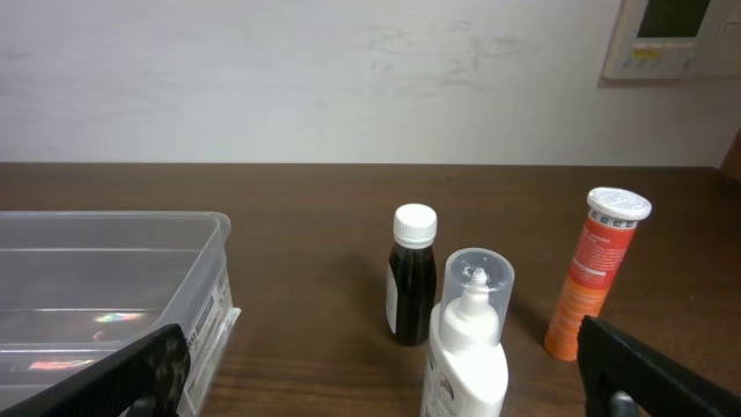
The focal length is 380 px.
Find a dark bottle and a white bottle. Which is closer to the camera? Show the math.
Dark bottle: at (412, 276), depth: about 27.1 cm
White bottle: at (467, 375), depth: about 17.0 cm
Depths: 17.0 < 27.1
Closer: white bottle
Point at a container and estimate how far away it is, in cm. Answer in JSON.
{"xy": [621, 207], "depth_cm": 22.5}
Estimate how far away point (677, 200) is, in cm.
51.7
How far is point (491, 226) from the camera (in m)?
0.460
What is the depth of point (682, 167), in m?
0.618
